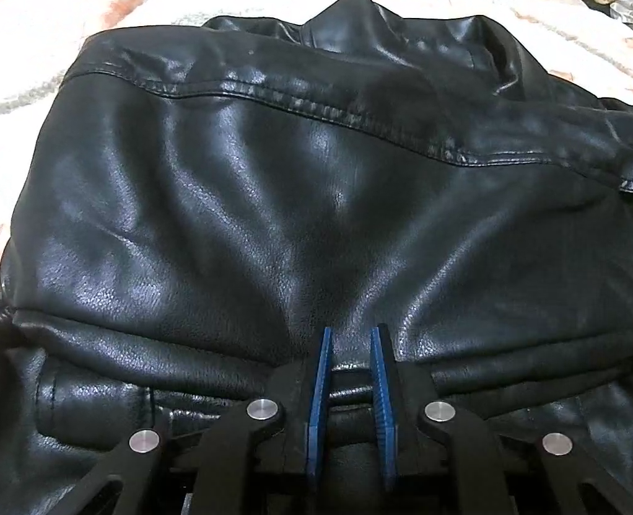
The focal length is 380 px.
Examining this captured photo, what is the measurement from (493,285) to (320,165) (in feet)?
0.265

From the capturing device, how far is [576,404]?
12.4cm

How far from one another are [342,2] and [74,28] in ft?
0.722

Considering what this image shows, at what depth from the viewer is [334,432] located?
11.0 cm

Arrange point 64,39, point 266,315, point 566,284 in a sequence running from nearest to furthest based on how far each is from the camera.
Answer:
point 266,315, point 566,284, point 64,39

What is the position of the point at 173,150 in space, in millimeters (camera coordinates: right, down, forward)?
(-56, -40, 136)

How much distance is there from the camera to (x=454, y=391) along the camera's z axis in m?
0.117

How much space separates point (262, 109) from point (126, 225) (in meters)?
0.073

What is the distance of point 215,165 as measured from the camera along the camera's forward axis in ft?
0.446

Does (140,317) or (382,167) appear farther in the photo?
(382,167)

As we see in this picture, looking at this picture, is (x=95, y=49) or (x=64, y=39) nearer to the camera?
(x=95, y=49)

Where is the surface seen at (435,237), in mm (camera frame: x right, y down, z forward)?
(45, -8, 140)

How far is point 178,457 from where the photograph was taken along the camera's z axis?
7.0 cm

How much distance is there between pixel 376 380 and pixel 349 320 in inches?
1.12

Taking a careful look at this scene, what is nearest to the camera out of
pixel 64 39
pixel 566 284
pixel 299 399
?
pixel 299 399

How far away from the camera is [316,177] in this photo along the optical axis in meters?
0.142

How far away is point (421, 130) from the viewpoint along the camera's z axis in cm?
16.5

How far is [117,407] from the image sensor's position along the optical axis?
98mm

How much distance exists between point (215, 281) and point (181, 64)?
0.350 ft

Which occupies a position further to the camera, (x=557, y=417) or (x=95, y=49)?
(x=95, y=49)

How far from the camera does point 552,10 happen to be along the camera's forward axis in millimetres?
431

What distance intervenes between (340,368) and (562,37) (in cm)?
51.0

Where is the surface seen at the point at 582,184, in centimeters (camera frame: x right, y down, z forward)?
(13.7, -3.7, 16.0)
